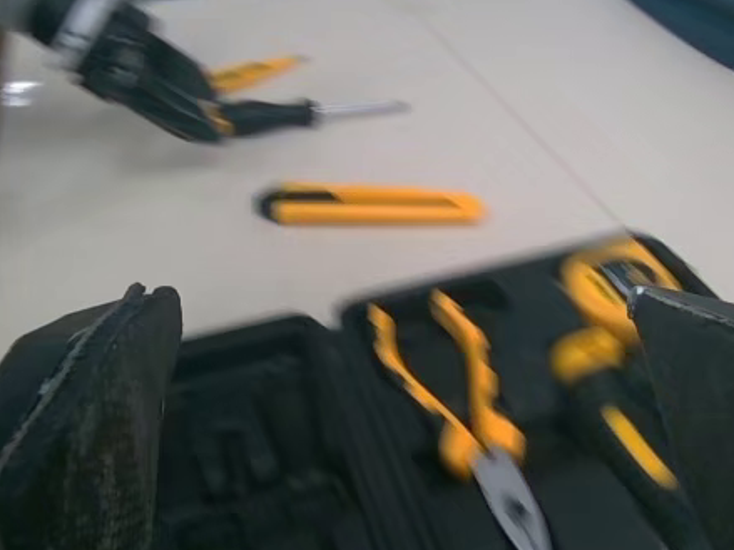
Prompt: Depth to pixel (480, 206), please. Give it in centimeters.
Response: 43.3 centimeters or so.

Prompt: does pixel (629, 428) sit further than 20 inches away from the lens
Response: Nope

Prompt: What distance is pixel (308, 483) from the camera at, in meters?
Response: About 0.271 meters.

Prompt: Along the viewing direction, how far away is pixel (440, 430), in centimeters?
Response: It's roughly 28.2 centimeters from the lens.

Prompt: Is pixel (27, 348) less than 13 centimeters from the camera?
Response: Yep

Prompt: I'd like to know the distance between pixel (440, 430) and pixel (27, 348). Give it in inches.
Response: About 9.1 inches, straight-line.

